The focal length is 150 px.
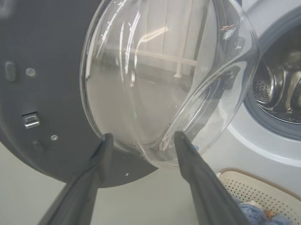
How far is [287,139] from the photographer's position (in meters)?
0.430

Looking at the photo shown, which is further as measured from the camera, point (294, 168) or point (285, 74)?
point (285, 74)

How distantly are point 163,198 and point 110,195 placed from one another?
18.7 cm

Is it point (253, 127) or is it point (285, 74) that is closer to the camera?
point (253, 127)

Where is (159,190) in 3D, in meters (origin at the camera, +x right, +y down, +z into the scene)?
(0.033, 0.289, 0.574)

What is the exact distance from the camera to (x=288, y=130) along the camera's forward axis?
417 millimetres

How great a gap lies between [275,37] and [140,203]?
23.97 inches

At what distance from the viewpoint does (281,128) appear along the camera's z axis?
0.426 metres

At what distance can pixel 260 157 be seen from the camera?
474mm

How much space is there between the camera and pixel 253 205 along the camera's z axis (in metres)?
0.428

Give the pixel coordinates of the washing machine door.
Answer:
(41, 94)

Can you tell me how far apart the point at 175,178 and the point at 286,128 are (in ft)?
1.329

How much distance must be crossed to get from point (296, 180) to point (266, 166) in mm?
85

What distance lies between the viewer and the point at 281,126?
0.424m

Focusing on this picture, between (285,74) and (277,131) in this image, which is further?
(285,74)

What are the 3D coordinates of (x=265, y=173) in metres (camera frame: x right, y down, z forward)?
(0.363, 0.192, 0.485)

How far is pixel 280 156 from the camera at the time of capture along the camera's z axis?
1.497 ft

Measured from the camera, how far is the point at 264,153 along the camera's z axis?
0.469 m
